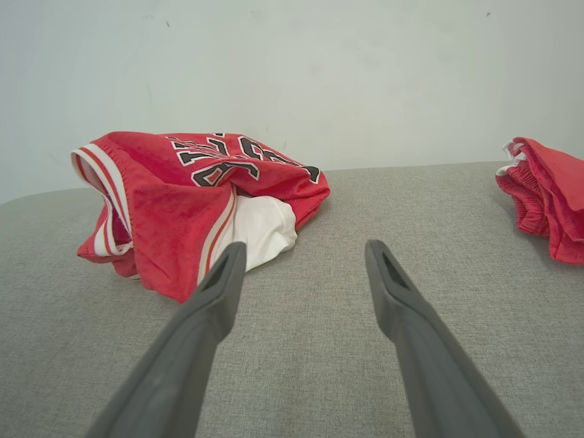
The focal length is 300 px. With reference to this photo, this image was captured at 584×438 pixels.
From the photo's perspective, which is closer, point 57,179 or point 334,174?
point 334,174

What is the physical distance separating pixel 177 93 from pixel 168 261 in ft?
1.71

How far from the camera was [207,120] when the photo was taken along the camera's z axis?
651 millimetres

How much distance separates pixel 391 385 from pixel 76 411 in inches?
7.95

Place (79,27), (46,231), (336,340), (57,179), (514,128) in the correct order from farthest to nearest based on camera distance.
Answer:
1. (57,179)
2. (79,27)
3. (514,128)
4. (46,231)
5. (336,340)

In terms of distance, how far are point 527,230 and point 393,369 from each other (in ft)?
0.59

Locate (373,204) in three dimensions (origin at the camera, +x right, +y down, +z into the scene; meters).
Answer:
(0.094, -0.017, 0.335)

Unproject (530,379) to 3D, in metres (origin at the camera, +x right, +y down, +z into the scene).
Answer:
(0.140, 0.094, 0.151)

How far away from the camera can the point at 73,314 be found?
25.4 centimetres

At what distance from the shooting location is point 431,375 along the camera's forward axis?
60 mm

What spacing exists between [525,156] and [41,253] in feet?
1.71

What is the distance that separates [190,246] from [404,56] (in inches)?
20.30

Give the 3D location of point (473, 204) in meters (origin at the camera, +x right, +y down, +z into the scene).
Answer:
(0.199, -0.016, 0.308)

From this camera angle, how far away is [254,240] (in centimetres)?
26.3

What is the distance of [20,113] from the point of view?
71.8cm

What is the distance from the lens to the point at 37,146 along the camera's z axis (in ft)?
2.47

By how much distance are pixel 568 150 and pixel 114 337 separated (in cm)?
80.1

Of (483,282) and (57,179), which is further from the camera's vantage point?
(57,179)

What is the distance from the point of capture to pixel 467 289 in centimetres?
21.1

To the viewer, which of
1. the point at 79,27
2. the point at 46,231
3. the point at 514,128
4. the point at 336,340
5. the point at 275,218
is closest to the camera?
the point at 336,340

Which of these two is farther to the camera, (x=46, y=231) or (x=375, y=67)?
(x=375, y=67)

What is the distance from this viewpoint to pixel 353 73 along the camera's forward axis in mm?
562

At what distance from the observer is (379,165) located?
63.0 centimetres
